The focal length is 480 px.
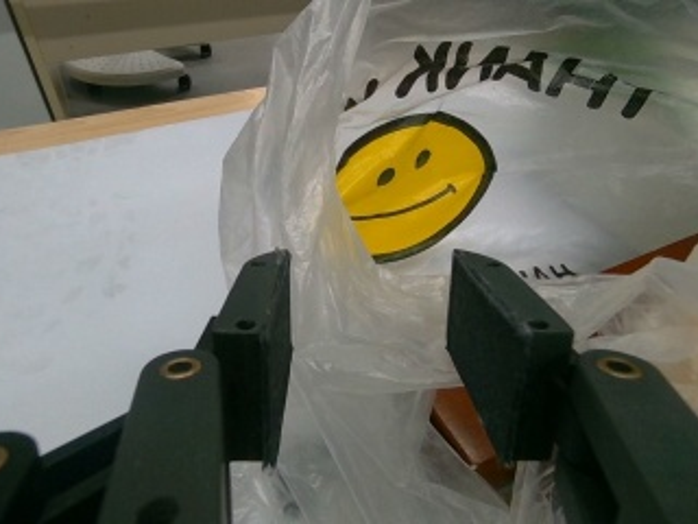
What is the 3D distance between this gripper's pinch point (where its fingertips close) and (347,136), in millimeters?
130

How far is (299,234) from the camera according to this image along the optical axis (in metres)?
0.157

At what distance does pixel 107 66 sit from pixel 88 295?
1.699 metres

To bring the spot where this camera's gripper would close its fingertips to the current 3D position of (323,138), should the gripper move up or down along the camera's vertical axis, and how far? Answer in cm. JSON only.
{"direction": "up", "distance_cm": 4.9}

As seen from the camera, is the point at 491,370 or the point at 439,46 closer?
the point at 491,370

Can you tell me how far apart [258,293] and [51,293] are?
0.227 meters

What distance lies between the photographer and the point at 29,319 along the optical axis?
24.1 cm

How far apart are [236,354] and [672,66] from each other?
22.1cm

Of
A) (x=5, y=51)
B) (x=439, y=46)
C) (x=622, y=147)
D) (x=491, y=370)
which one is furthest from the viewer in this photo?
(x=5, y=51)

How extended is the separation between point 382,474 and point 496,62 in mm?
177

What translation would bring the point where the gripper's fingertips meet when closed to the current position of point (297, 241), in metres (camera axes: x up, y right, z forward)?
(0.014, -0.020, 0.043)

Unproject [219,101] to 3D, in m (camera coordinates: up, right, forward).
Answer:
(0.160, -0.130, 0.466)

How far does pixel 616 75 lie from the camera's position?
214 millimetres

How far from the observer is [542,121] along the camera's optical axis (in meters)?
0.241

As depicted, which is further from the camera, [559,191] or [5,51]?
[5,51]

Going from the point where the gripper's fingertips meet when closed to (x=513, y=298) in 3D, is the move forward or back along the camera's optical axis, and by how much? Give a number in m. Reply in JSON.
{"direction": "back", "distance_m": 0.027}

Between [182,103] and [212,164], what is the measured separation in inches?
5.69

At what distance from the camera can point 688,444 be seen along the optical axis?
0.184 feet

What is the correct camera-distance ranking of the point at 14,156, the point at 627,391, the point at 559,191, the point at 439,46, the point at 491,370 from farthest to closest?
the point at 14,156, the point at 559,191, the point at 439,46, the point at 491,370, the point at 627,391

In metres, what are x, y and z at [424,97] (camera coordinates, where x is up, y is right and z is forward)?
(0.076, 0.034, 0.221)

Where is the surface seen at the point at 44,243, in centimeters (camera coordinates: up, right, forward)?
(1.2, -19.0, 28.4)

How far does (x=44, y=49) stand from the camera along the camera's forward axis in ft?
3.772

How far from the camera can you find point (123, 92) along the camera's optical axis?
67.22 inches

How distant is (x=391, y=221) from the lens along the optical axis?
26.4cm

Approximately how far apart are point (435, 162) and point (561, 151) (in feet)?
0.214

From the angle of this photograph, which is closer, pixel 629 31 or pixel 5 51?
pixel 629 31

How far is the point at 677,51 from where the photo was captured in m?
0.197
